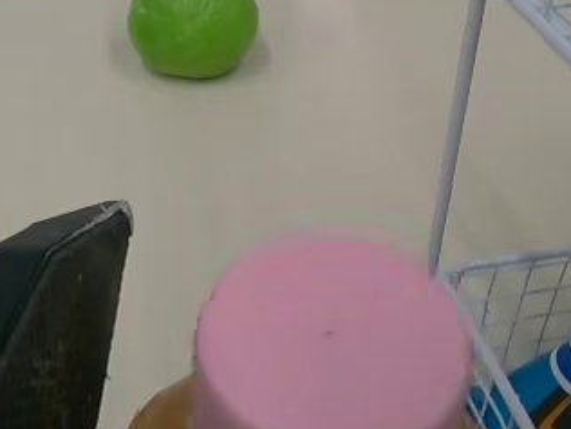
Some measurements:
How far away does the spot at [353, 355] sit from the point where this was shot, in cm? Digits only.
Answer: 7
Find the distance between the spot at [199, 60] and the camera. (in cm) Digits only.
Answer: 39
distance camera the spot at [11, 399]
(in cm) Digits only.
Answer: 7
What distance is the spot at [165, 406] from the camera at, in cm? Digits only.
Answer: 10
How far is the spot at [315, 426] from me, looking through this camera, in cm? Digits only.
Answer: 7
